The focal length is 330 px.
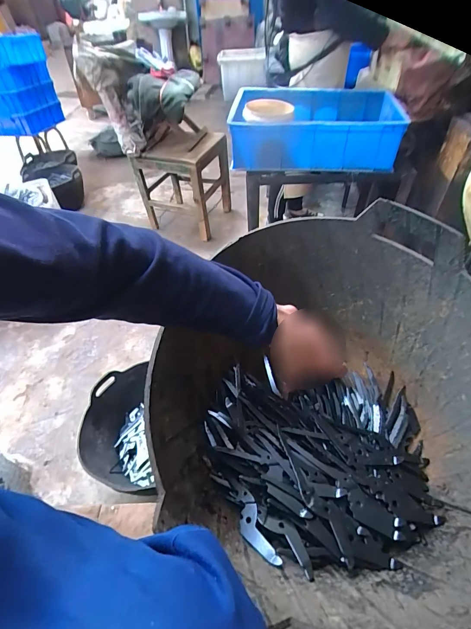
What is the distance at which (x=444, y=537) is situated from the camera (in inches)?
13.10

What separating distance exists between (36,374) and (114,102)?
55.99 inches

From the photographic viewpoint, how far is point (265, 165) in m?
1.021

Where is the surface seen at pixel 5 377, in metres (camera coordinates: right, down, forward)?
(-1.009, 0.276, 1.431)

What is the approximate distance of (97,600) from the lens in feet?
0.496

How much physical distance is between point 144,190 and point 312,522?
6.983 feet

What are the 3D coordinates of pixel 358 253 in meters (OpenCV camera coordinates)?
(0.175, -0.087, 0.463)

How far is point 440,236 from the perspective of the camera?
385 mm

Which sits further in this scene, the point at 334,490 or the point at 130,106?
the point at 130,106

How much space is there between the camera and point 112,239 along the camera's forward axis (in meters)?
0.246

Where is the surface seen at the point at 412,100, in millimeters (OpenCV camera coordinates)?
(636, -771, 1173)

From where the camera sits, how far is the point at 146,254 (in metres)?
0.265

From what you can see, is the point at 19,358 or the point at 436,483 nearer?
the point at 436,483

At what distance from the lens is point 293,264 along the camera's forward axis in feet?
1.622

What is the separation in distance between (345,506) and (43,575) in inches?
11.88

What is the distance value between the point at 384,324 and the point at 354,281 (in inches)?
3.32

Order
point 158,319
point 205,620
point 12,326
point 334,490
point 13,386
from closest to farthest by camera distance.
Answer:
1. point 205,620
2. point 158,319
3. point 334,490
4. point 13,386
5. point 12,326

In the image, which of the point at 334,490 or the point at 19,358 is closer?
the point at 334,490

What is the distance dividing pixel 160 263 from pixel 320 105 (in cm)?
113.2

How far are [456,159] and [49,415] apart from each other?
1794mm

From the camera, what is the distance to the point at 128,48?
181.4cm

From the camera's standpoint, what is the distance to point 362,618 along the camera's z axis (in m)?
0.264

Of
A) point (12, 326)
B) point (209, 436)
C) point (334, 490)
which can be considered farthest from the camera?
point (12, 326)
